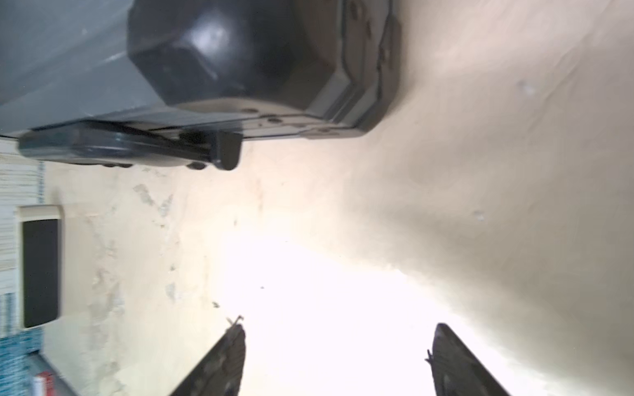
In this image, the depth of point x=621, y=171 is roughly 9.5 centimeters.
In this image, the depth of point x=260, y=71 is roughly 7.3 centimeters.
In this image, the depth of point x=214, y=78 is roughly 7.6 centimeters.
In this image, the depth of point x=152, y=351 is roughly 28.8 centimeters.
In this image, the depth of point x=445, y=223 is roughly 13.1 centimeters.
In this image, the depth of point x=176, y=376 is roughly 26.3 centimeters.
